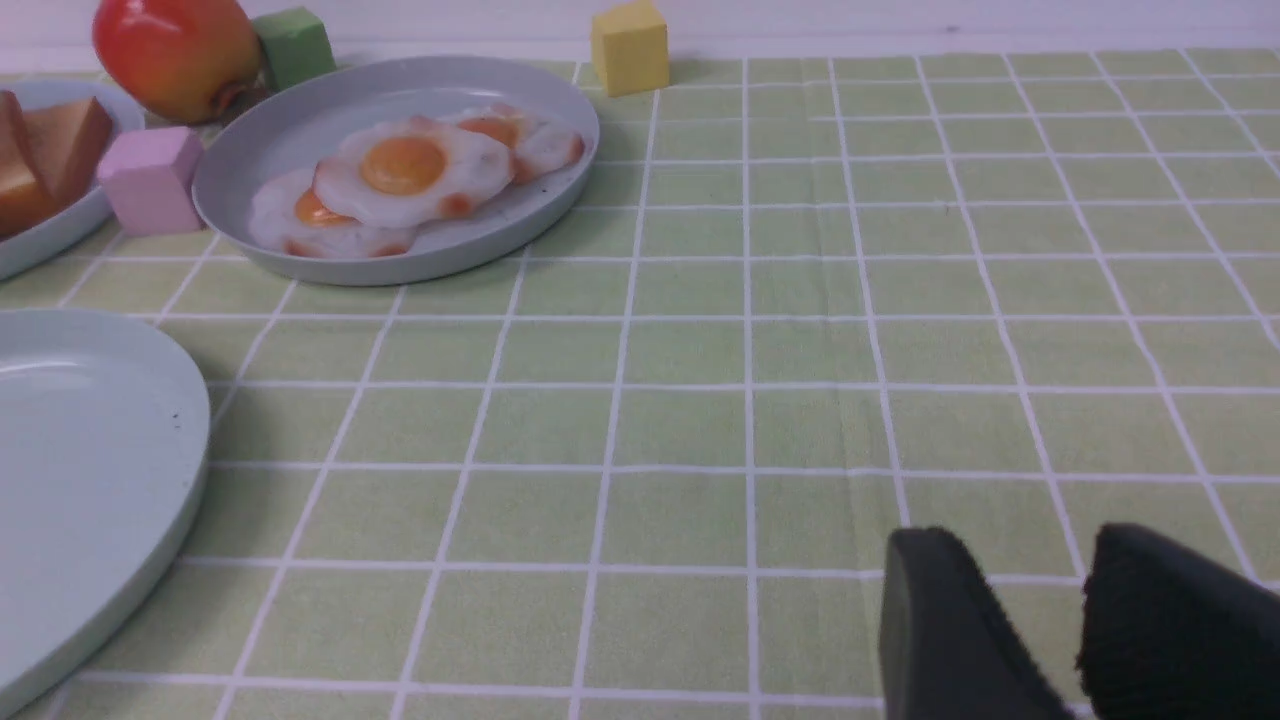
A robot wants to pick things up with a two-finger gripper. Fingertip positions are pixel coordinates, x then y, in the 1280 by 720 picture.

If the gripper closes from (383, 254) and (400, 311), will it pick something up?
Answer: Yes

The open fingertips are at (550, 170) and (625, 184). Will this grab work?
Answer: No

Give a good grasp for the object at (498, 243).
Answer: [[323, 323], [403, 246]]

